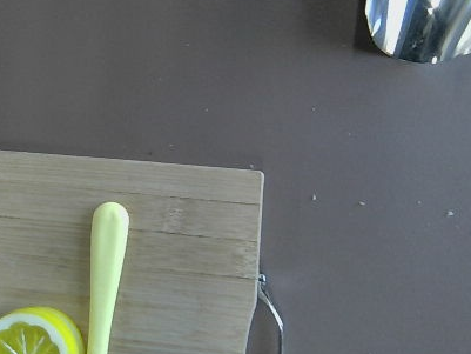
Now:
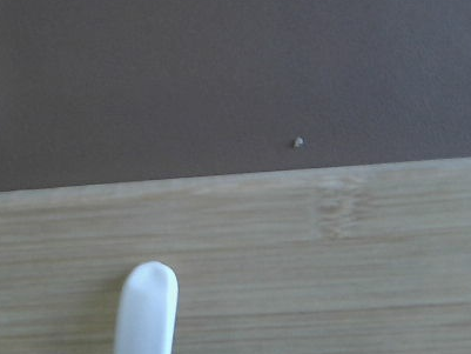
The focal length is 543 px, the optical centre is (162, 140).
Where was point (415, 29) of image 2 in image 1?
[33, 89]
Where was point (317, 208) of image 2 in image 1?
out of view
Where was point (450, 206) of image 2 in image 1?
[20, 170]
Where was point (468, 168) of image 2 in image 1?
[30, 154]
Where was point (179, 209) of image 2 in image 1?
out of view
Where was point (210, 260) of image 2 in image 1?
out of view
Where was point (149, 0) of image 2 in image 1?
out of view
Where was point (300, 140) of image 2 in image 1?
out of view
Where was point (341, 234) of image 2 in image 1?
out of view
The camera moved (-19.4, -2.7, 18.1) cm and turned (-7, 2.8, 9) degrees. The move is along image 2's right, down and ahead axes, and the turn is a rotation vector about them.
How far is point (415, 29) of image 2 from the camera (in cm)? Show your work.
Same point in image 1: (33, 89)
Lens distortion: small
With the camera's turn undone = (33, 89) rotated by (7, -2.8, -9) degrees = (-10, 44)
Disparity in x = -10 - 415 = -425 px
Pixels from centre = -10 - 162 = -172 px
Depth = (focal length * move right - pixels from centre * move ahead) / disparity = (543 * (-19.4) - (-172) * 18.1) / (-425) = (-10534.2 - (-3113.2)) / (-425) = -7421 / (-425) = 17.5 cm
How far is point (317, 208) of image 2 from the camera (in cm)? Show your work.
Same point in image 1: out of view, so can't triangulate
Depth by eye ≈ 16.5 cm
